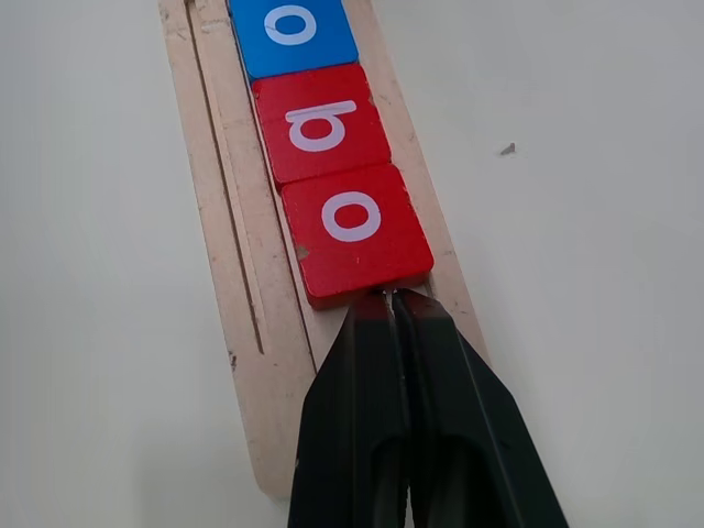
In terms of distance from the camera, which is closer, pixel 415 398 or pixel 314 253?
pixel 415 398

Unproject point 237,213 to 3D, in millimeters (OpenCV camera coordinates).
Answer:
(-28, -13, 110)

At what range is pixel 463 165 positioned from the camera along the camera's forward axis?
0.13m

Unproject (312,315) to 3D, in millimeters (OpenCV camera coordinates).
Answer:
(-8, 12, 105)

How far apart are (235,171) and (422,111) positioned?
0.191ft

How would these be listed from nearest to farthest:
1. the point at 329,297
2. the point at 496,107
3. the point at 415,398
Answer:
the point at 415,398
the point at 329,297
the point at 496,107

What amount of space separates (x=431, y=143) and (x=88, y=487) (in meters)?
0.12

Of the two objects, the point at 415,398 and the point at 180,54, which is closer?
the point at 415,398

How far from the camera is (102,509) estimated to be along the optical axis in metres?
0.10

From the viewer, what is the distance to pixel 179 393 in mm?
106

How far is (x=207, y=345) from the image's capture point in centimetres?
10.9

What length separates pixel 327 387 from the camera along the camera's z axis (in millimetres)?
69

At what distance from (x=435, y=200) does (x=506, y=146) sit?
33 mm

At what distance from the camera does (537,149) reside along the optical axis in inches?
5.11

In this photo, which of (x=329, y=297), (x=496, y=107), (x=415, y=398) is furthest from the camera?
(x=496, y=107)

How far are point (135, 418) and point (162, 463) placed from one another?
13 mm

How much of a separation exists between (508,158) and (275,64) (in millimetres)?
72

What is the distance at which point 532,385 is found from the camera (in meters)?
0.11

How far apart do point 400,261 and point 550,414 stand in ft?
0.19

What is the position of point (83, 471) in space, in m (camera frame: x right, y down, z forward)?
(-0.062, 0.049, 0.101)

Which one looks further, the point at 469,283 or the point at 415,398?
the point at 469,283

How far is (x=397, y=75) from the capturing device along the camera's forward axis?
5.16 inches

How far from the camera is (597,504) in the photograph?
108 mm
